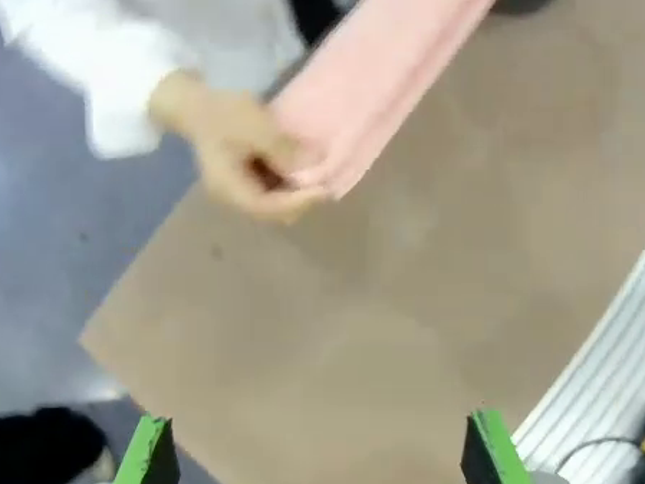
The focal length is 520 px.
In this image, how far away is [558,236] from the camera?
0.70 m

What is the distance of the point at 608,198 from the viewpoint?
697mm

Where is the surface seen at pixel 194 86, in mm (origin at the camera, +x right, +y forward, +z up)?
(-113, 444, 140)

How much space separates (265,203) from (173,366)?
41.5 cm

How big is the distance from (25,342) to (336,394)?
5.135 feet

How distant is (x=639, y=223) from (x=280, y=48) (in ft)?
1.97

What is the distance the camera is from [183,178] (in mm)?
1765

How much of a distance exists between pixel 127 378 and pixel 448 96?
25.71 inches

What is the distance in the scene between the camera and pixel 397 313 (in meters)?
0.71

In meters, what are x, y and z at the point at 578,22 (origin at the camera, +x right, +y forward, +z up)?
(0.426, 0.752, 0.376)

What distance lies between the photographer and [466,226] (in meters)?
0.72

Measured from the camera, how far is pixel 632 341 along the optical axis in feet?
2.56

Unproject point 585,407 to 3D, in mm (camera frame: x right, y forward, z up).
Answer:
(446, 773, -272)

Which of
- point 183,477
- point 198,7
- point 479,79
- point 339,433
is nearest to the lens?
point 198,7

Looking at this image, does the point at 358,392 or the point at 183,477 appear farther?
the point at 183,477

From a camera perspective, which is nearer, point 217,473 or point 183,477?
point 217,473

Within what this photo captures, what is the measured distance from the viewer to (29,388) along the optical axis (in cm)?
170.6

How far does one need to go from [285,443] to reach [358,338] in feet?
0.60

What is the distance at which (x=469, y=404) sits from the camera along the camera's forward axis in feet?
2.20

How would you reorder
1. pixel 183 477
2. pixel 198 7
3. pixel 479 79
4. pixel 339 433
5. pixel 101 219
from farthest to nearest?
pixel 101 219
pixel 183 477
pixel 479 79
pixel 339 433
pixel 198 7

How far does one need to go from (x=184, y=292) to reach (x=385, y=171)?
0.35m

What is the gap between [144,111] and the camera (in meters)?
0.46

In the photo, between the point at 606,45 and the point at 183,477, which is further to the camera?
the point at 183,477
